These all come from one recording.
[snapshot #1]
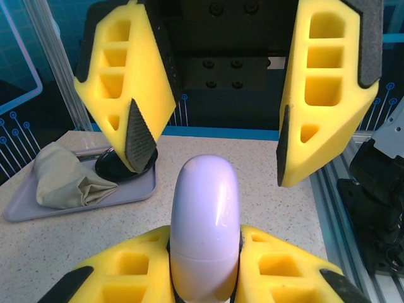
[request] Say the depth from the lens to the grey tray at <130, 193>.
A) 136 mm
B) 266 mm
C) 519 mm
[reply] C
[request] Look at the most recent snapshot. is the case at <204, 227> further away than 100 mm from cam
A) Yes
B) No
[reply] B
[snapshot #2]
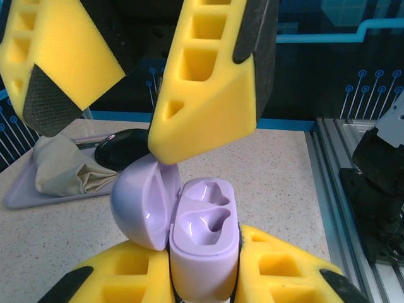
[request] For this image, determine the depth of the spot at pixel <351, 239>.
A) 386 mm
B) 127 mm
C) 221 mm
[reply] A
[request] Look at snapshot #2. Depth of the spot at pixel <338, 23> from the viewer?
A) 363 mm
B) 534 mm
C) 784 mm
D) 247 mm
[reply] B
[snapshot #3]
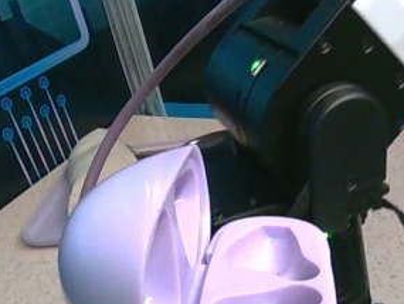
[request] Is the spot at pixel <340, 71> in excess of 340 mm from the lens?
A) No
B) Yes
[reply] A
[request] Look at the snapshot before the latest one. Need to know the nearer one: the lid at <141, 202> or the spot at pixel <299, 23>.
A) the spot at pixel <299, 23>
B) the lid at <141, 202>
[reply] B
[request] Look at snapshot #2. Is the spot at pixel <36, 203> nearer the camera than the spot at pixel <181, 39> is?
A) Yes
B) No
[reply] B
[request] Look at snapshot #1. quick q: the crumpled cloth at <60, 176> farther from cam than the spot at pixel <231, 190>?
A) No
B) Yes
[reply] B
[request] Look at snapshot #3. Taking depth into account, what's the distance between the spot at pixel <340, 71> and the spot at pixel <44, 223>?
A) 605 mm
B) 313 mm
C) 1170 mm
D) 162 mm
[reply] A
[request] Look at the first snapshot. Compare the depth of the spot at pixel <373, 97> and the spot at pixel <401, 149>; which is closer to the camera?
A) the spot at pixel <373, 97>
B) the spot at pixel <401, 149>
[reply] A
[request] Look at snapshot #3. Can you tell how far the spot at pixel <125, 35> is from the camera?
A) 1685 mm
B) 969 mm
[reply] B
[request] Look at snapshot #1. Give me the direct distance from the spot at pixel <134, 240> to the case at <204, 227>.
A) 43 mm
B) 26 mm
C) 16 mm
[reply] B
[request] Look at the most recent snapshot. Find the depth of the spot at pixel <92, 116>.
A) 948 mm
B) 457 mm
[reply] A
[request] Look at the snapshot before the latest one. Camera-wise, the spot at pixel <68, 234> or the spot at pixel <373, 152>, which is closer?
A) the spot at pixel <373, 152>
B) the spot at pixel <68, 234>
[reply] A
